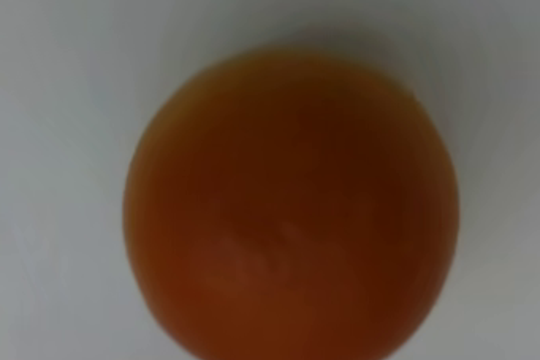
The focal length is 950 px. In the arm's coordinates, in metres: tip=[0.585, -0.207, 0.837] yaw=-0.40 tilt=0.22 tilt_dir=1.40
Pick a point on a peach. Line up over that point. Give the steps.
Peach: pixel (289, 210)
Spot straight below the gripper: (248, 189)
Offset right in the image: about 0.008 m
Offset up in the image: about -0.003 m
Image right, in the arm's axes = (cos(yaw), sin(yaw)) = (cos(-0.40), sin(-0.40)) = (0.921, -0.389)
Image up, in the arm's axes = (-sin(yaw), cos(yaw)) = (0.389, 0.921)
Move = offset right * image right + offset up * image up = 0.008 * (0.921, -0.389) + (-0.003) * (0.389, 0.921) = (0.006, -0.006) m
Goal = tip + move = (0.585, -0.207) + (0.006, -0.006) = (0.591, -0.213) m
Distance to move = sqrt(0.006^2 + (-0.006)^2) = 0.008 m
Lined up already (within 0.02 m)? 0.008 < 0.02, so yes
